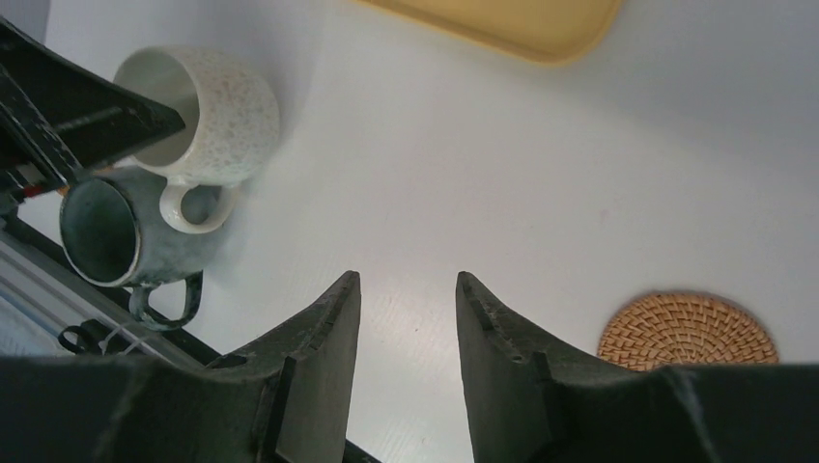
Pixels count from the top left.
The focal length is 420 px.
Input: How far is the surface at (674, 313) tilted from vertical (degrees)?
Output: 88 deg
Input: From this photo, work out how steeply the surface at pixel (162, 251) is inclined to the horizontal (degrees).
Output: 83 deg
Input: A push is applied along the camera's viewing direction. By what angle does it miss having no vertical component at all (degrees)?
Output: 69 deg
